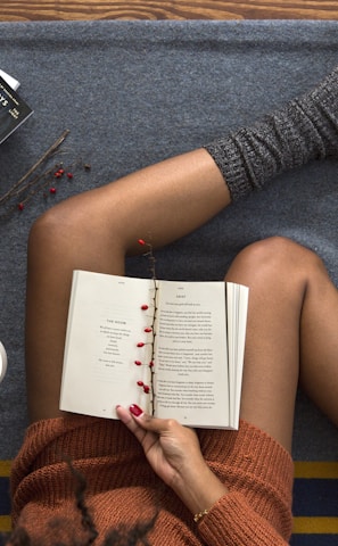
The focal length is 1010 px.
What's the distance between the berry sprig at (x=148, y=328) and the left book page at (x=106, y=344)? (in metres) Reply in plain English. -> Best guess: 0.07 m.
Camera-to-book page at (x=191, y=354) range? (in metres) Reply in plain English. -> It's 1.49 m away.
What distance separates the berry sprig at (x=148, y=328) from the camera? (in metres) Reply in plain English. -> Maybe 1.50 m.
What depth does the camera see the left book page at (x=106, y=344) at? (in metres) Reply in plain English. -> Approximately 1.48 m.
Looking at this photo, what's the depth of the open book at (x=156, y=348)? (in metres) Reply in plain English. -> Looks like 1.50 m.
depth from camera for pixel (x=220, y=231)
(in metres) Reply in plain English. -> I'd estimate 1.65 m.
